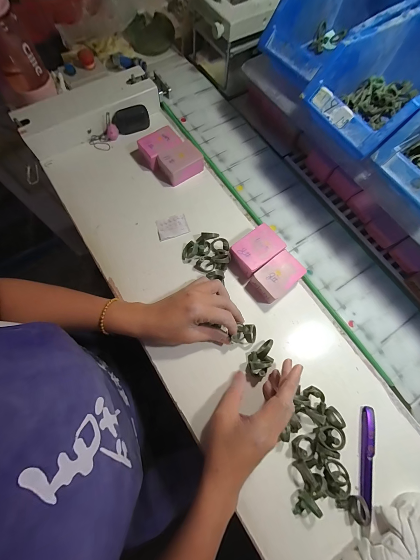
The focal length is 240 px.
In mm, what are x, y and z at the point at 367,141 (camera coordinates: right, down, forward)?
(187, -164, 284)

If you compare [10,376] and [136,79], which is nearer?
[10,376]

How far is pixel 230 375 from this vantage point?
0.335m

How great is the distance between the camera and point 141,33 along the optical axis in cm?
59.1

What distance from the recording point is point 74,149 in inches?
17.97

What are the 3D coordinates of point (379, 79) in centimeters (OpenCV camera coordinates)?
(24.0, -28.4, 33.8)

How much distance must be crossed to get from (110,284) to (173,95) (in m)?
0.409

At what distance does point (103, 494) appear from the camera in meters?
0.214

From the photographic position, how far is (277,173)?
44.0 centimetres

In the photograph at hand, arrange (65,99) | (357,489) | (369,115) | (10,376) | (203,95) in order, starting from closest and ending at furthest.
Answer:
(10,376)
(357,489)
(369,115)
(65,99)
(203,95)

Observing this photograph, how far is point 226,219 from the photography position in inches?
16.84

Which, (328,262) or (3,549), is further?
(328,262)

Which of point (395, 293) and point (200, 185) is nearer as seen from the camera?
point (395, 293)

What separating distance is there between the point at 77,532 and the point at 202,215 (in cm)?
41.7

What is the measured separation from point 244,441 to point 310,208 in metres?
0.366

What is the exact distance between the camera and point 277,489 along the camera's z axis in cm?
29.7

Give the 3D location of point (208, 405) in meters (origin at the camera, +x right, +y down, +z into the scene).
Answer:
(-0.002, 0.171, 0.323)

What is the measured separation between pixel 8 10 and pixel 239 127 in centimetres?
41.8

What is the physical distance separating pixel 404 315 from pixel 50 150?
66.7cm

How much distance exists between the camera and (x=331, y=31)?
0.402m

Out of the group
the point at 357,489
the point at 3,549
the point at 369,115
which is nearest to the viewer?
the point at 3,549

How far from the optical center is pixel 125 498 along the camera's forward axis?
0.229 m

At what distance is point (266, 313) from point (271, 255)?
89 mm
